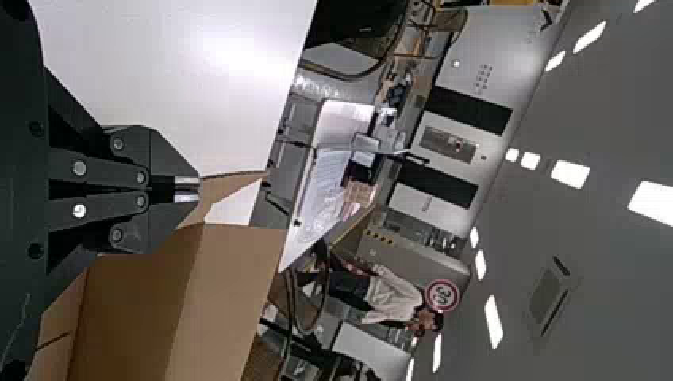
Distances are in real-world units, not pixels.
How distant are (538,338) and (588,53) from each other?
204.30 inches

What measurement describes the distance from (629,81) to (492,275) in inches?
139.45

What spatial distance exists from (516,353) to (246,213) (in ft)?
14.625

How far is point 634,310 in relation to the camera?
244.6 centimetres

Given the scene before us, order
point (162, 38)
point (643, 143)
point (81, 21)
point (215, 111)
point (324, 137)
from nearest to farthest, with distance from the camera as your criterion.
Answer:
point (81, 21), point (162, 38), point (215, 111), point (324, 137), point (643, 143)

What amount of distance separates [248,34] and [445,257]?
849.9 cm

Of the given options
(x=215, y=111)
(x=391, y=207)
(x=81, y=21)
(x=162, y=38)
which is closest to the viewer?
(x=81, y=21)

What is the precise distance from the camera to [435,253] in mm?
8290

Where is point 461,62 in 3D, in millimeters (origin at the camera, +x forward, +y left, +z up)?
(9267, -3365, 3435)

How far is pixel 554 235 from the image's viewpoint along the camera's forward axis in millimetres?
4264

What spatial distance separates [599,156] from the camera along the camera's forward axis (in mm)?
3999

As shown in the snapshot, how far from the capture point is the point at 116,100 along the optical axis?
0.278 meters

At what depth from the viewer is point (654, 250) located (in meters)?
2.492

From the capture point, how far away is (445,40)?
9096 mm

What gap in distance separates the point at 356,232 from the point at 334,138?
6940 mm

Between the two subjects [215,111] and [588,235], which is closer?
[215,111]

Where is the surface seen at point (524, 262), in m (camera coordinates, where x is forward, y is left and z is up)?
(4.835, -2.657, -1.043)

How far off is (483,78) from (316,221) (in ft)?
30.722

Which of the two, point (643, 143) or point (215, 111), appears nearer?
point (215, 111)

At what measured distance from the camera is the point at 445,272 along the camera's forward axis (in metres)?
7.832

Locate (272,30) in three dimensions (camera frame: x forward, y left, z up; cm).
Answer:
(42.5, 8.0, 19.7)

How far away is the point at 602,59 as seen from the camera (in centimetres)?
518.1

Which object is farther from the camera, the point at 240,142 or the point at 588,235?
the point at 588,235
